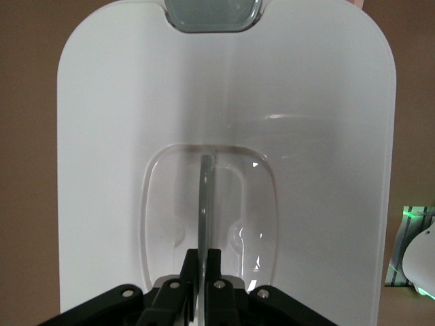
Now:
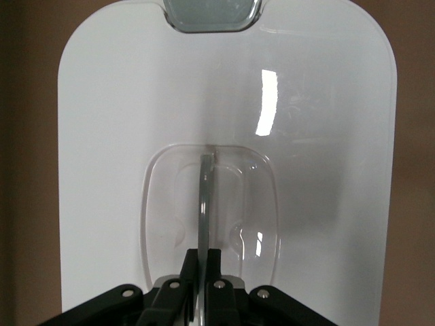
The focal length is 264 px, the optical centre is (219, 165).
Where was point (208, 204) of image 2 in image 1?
moved
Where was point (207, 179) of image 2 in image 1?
moved
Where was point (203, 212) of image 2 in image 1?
moved
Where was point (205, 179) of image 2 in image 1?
moved
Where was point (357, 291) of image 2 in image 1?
out of view
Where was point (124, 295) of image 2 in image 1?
on the gripper
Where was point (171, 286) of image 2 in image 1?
on the gripper
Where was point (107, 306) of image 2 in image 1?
on the gripper
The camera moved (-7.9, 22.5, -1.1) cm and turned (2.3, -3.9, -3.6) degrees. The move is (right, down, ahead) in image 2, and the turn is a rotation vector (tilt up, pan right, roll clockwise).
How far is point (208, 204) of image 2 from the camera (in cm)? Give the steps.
In image 1: it moved, so can't triangulate
Depth ≈ 17.5 cm
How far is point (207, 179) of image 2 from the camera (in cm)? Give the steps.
In image 1: it moved, so can't triangulate
Depth ≈ 17.7 cm
